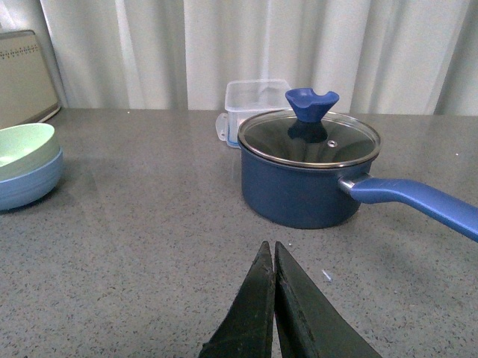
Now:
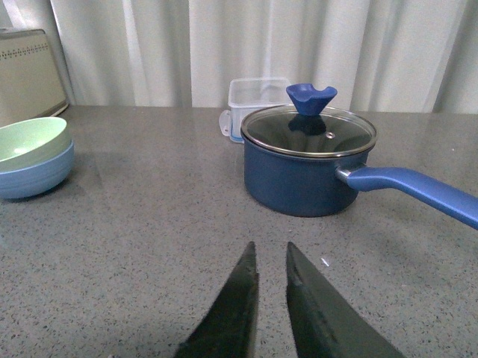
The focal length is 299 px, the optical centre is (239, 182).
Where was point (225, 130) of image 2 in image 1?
[221, 135]
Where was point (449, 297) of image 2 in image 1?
[460, 318]
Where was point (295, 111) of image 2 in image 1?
[294, 117]
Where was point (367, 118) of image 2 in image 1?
[369, 122]
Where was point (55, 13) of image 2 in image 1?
[45, 13]
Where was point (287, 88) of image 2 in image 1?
[287, 93]
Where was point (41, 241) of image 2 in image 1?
[26, 257]
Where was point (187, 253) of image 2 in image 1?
[181, 271]
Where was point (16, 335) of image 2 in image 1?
out of view
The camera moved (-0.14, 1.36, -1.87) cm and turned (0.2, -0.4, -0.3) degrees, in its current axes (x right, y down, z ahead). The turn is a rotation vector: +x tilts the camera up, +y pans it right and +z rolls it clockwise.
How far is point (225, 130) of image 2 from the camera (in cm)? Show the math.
Match in image 1: (221, 135)
Lens distortion: small
With the camera's turn undone = (221, 135) rotated by (-0.2, 0.4, 0.3) degrees = (223, 136)
Disparity in y = 136 - 130 = 6 px, too small to triangulate
Depth by eye ≈ 59.0 cm
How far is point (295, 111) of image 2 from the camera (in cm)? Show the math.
Match in image 1: (294, 117)
Lens distortion: small
With the camera's turn undone = (294, 117) rotated by (-0.2, 0.4, 0.3) degrees = (296, 118)
Disparity in y = 118 - 111 = 7 px, too small to triangulate
Depth by eye ≈ 41.7 cm
